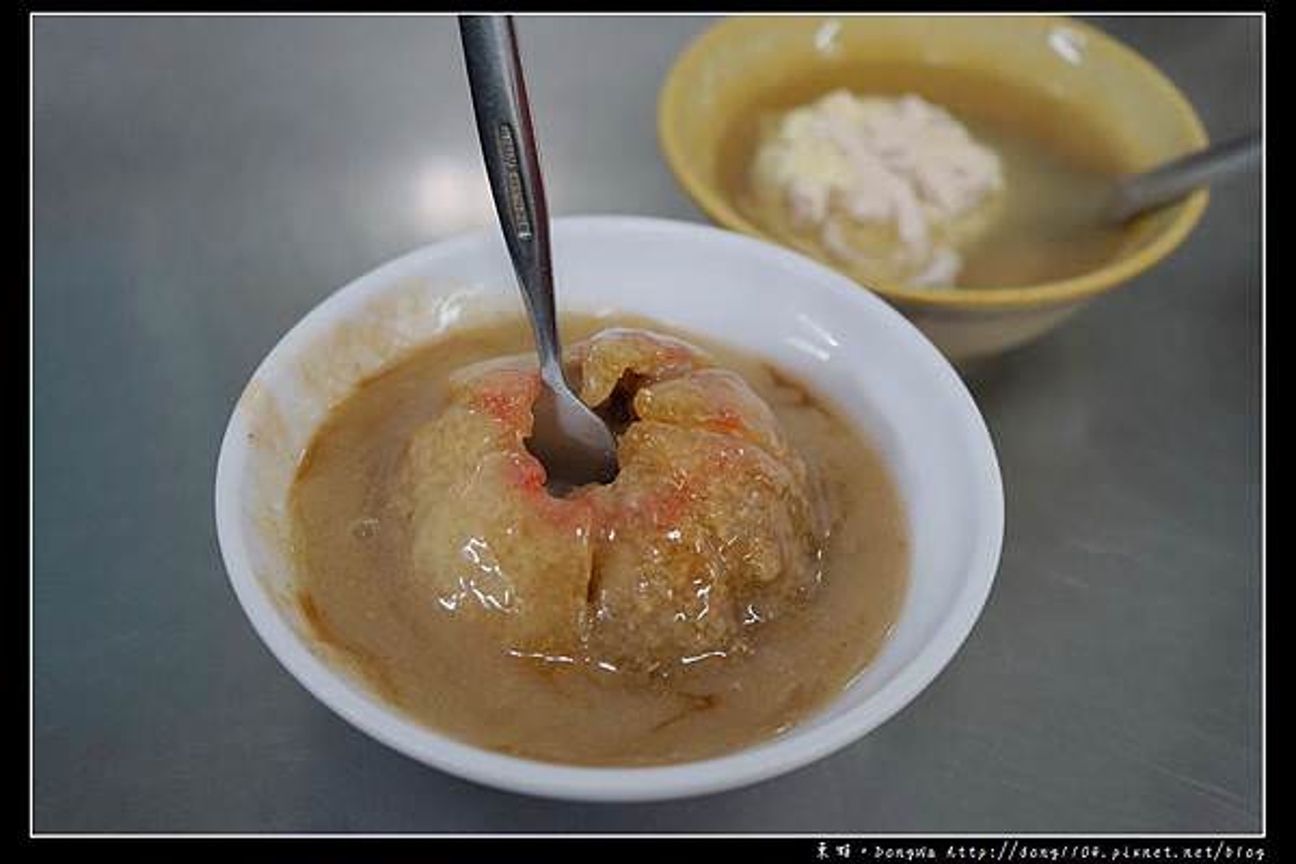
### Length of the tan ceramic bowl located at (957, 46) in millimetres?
approximately 124 mm

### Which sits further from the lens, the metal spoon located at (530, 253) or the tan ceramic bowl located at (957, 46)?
the tan ceramic bowl

